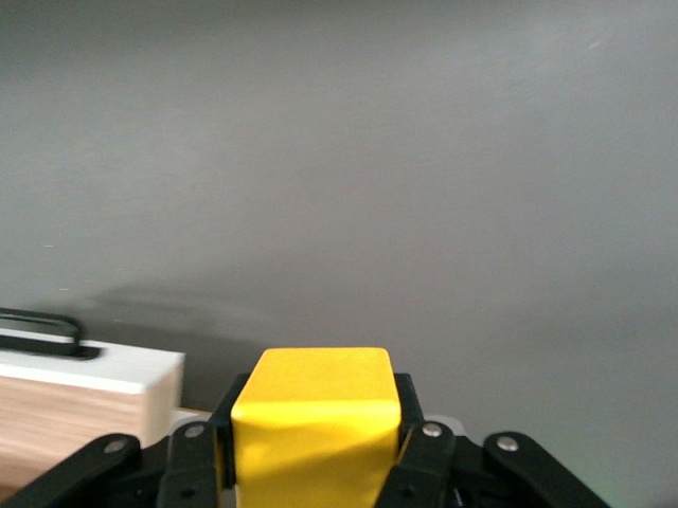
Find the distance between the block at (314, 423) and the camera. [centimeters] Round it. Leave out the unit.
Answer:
11
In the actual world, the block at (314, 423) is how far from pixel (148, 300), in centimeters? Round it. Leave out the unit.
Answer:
47
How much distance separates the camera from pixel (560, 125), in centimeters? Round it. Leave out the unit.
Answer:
48
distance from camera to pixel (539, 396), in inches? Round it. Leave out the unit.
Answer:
21
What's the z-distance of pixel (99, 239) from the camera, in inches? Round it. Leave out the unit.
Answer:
20
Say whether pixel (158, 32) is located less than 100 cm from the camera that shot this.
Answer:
yes
